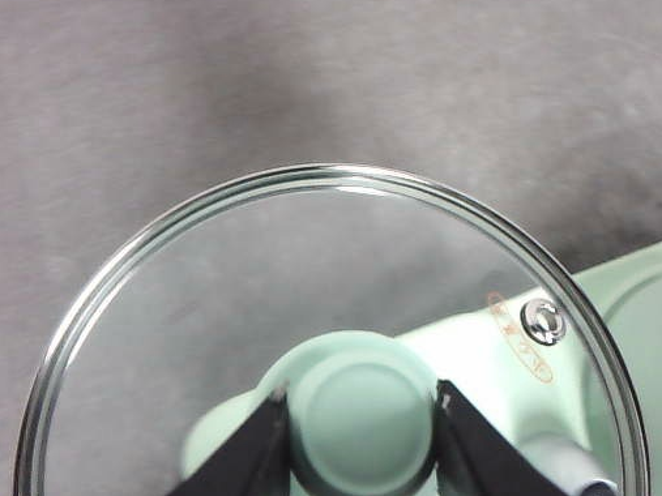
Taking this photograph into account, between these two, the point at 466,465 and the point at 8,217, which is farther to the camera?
the point at 8,217

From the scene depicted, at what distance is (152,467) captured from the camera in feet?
1.064

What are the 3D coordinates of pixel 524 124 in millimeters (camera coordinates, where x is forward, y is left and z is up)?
(396, -130, 83)

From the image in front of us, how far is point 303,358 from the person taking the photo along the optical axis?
0.402ft

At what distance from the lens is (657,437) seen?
221 millimetres

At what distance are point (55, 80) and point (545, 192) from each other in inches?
12.67

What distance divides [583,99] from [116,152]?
12.19 inches

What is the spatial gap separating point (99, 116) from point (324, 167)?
26.0 centimetres

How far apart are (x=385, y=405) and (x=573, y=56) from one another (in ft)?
1.248

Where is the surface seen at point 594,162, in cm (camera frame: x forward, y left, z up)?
(39.0, -17.6, 5.7)

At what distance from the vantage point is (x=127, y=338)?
1.127ft

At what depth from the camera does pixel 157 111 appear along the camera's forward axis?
387mm

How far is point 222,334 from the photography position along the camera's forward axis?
34.5 centimetres

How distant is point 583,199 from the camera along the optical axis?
0.382m

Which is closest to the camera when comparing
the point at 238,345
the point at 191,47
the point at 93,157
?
the point at 238,345

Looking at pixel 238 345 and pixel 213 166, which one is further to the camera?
pixel 213 166

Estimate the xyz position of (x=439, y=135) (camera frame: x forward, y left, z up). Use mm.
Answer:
(391, -72, 75)

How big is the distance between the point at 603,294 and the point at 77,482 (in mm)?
295

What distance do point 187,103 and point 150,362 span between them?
0.165 meters

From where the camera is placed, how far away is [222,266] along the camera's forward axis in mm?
354

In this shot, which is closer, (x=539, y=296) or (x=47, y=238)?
(x=539, y=296)

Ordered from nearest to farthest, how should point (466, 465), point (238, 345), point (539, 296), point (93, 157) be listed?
point (466, 465)
point (539, 296)
point (238, 345)
point (93, 157)

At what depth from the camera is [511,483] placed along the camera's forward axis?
8.1 cm
